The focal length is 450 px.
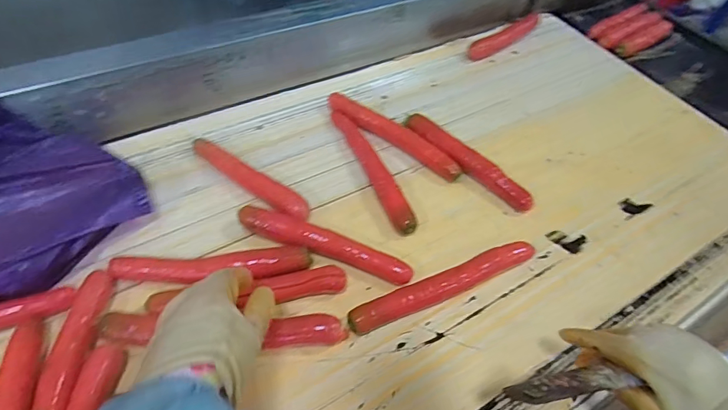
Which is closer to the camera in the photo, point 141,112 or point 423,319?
point 423,319

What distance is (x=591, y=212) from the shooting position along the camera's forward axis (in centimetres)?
67.7

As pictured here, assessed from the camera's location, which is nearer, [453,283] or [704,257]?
[453,283]

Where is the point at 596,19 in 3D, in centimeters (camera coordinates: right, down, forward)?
(54.3, -43.3, 105.9)

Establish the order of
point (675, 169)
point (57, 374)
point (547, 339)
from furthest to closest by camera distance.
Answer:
1. point (675, 169)
2. point (547, 339)
3. point (57, 374)

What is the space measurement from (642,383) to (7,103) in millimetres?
793

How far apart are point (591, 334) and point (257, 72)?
61.9cm

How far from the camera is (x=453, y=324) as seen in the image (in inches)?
21.90

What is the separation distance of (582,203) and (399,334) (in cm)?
35.7

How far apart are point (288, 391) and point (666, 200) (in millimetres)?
636

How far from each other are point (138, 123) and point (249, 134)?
0.16 metres

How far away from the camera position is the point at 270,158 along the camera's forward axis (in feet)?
2.30

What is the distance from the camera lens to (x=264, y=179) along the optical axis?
0.63 metres

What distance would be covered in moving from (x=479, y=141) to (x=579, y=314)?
1.068 feet

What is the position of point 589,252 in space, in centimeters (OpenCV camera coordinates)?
(32.2, 6.8, 64.0)

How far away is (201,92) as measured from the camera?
722mm

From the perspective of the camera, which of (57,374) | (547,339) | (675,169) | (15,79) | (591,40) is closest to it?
(57,374)

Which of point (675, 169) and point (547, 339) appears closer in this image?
point (547, 339)

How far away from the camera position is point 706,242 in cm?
66.9

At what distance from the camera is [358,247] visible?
1.909 feet

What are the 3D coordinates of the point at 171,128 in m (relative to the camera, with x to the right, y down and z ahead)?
(-0.299, -0.118, 0.706)

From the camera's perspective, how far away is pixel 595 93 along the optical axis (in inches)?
33.31

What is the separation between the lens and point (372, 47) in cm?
87.9
